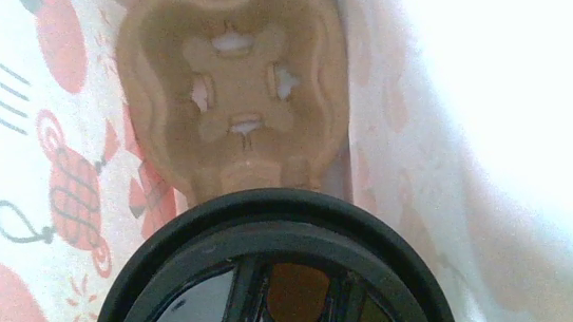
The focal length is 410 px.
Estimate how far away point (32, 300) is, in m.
0.114
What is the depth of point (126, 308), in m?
0.094
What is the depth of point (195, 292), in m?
0.083
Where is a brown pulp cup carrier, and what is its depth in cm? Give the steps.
Pixel: (275, 4)
Endpoints: (127, 95), (346, 67)
Apparent span = √((346 − 127)² + (95 − 67)²) = 221 px
True span ≈ 10.6 cm
Depth = focal length × true span ÷ apparent span = 410 × 10.6 ÷ 221 = 19.7 cm
